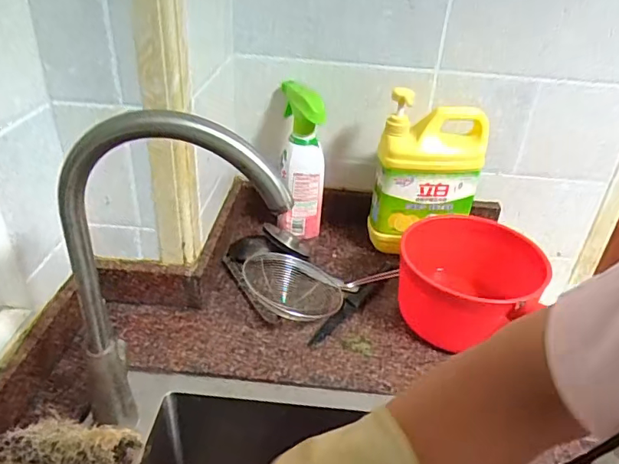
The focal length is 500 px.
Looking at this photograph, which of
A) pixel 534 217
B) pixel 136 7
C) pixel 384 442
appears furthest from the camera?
pixel 534 217

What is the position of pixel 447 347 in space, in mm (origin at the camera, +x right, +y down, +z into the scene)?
(166, 139, 607)

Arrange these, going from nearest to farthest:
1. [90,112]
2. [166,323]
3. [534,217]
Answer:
1. [90,112]
2. [166,323]
3. [534,217]

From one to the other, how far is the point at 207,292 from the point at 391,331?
24.5 centimetres

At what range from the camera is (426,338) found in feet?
2.03

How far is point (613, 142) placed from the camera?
0.78 m

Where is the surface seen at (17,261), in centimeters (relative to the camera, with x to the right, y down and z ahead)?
(-29.2, 2.9, 50.1)

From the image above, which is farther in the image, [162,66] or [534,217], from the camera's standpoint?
[534,217]

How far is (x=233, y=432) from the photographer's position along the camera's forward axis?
57.3cm

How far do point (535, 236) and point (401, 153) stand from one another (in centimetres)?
33.8

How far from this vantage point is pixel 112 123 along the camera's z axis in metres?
0.33

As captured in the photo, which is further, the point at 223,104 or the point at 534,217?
the point at 534,217

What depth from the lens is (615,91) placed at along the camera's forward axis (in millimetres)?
738

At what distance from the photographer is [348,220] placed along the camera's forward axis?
2.690ft

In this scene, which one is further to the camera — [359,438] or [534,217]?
[534,217]

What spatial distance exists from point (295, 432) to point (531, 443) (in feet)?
1.00

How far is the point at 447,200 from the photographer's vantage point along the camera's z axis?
2.395 feet

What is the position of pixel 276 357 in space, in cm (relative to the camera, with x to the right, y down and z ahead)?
(-4.0, 14.9, 59.9)

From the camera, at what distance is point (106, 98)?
20.80 inches

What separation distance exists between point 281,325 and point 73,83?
1.194 ft

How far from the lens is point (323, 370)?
1.916ft

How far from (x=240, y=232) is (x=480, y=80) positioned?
42.7 cm

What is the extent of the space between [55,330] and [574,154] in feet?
2.52
